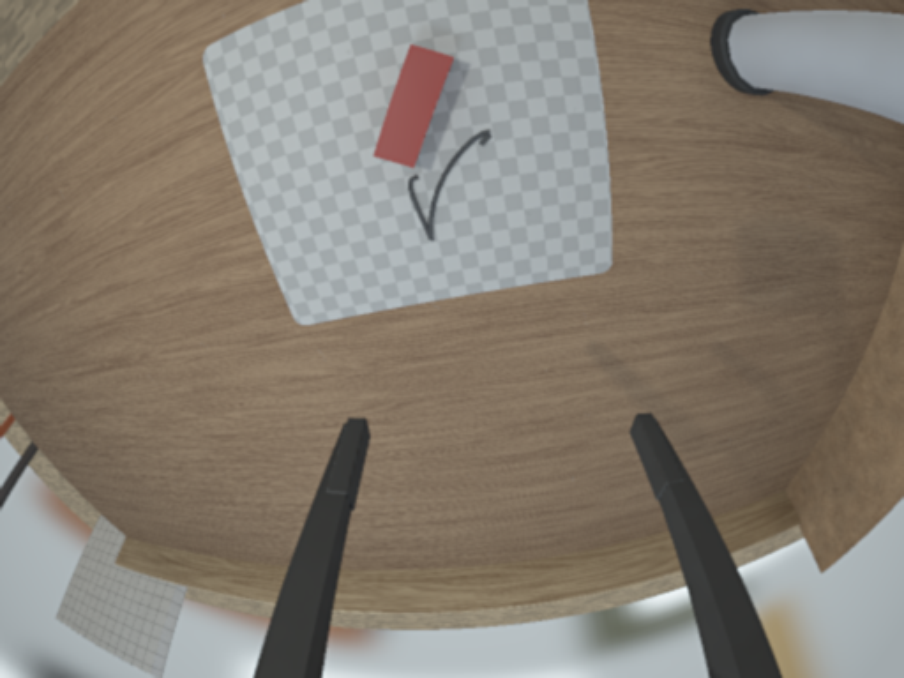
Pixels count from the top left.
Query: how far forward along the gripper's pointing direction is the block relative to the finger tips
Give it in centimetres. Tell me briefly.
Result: 22.7 cm from the fingertips.
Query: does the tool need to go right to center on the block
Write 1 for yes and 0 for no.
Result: 0
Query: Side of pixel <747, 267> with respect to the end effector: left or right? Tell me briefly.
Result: Confirmed: right.
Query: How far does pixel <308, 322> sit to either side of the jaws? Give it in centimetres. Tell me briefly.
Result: Around 17.8 cm left.
